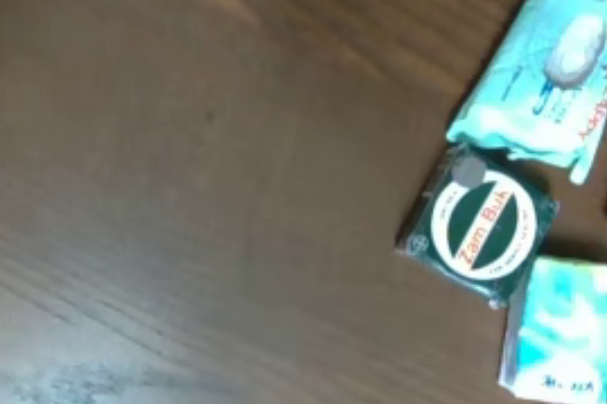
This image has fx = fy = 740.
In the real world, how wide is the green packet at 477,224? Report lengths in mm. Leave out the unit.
67

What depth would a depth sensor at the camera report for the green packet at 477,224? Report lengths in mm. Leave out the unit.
377

